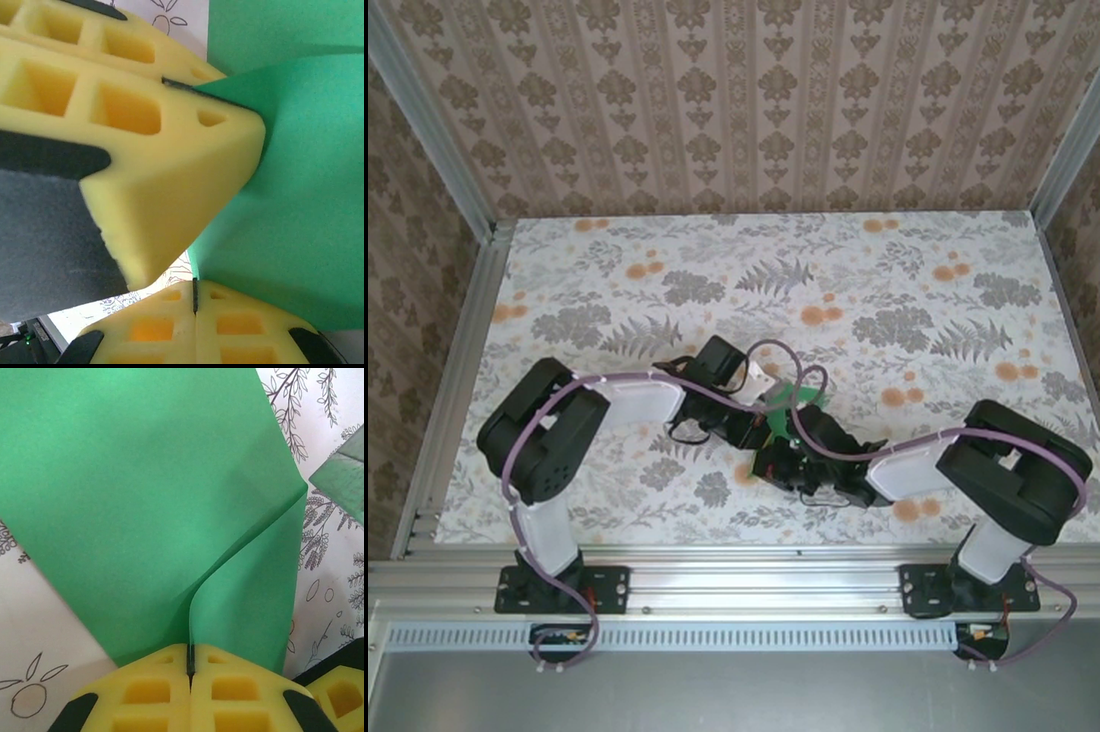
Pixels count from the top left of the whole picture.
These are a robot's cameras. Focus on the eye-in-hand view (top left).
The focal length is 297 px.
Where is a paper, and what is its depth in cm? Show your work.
Pixel: (326, 190)
Opposite edges: (310, 57), (310, 321)
Size in pixels = 321 - 57 = 264 px
True size ≈ 5.4 cm
Depth = focal length · true size / size in pixels = 297 · 5.4 / 264 = 6.1 cm
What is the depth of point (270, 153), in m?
0.062
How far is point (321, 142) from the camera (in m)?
0.054
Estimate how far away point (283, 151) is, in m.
0.060
